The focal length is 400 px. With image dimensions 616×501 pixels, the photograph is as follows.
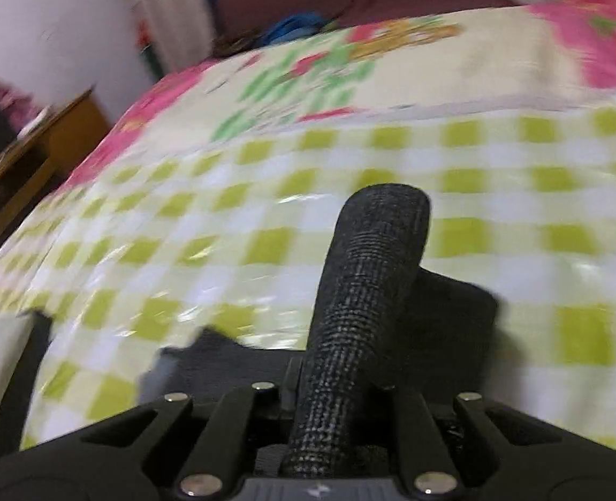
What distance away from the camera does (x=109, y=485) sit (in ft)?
0.16

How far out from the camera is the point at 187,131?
2.800 ft

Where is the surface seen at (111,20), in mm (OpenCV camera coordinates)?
(-1289, -1525, 2060)

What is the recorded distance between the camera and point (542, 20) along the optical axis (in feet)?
2.19

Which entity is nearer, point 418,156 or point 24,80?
point 418,156

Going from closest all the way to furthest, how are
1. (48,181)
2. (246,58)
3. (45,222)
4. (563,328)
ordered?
(563,328)
(45,222)
(246,58)
(48,181)

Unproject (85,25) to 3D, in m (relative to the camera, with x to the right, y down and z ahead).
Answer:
(-1.379, -1.413, 1.898)

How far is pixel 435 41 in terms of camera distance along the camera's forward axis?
0.77 meters

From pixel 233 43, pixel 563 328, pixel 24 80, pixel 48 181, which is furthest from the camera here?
pixel 233 43

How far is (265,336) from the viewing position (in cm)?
36.4

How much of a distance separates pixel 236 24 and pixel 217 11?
0.589ft

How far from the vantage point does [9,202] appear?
120.0 centimetres

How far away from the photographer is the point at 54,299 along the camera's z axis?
1.821 ft

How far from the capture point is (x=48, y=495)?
41 mm

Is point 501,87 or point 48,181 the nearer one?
point 501,87

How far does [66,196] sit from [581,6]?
1.34m

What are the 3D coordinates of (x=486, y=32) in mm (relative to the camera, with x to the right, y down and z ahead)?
(392, -495, 728)

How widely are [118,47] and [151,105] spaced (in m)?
1.46

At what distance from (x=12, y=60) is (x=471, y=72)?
219.9 centimetres

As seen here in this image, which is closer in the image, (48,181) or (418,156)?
(418,156)

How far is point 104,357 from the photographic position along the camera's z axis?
40.7 cm

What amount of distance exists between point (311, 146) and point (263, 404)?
533 millimetres

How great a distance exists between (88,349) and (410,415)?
464 mm
